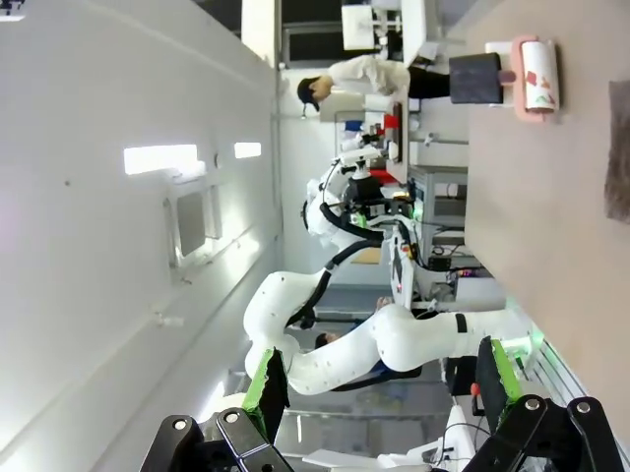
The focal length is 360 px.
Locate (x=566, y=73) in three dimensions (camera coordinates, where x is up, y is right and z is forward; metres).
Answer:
(0.244, 0.361, 0.369)

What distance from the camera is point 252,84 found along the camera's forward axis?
469.2 cm

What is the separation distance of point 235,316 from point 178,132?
2.25m

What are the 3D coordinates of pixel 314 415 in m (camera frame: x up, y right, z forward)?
(-2.273, 0.068, 4.479)

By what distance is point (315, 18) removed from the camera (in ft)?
17.29

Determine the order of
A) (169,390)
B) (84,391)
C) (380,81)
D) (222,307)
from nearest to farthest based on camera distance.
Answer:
1. (84,391)
2. (380,81)
3. (169,390)
4. (222,307)

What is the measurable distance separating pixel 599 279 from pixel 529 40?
338 mm

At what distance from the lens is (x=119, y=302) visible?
2.07 m

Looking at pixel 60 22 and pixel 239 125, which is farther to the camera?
pixel 239 125

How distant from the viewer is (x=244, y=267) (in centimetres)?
453.0

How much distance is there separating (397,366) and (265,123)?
17.113 ft

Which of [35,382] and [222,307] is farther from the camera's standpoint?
[222,307]

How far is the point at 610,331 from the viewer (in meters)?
0.30

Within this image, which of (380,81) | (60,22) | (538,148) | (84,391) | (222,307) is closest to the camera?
(538,148)

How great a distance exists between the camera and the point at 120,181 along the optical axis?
207.2cm

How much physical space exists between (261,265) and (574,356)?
16.495 ft

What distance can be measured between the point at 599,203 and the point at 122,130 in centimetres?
241.5

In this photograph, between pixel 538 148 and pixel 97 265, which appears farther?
pixel 97 265

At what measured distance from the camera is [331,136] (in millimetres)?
5778

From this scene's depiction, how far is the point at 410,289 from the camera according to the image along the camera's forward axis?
2305 mm

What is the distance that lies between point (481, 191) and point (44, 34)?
2.02 m

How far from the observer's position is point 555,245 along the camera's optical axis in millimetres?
452

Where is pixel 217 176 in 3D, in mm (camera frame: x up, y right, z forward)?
(739, -972, 3648)
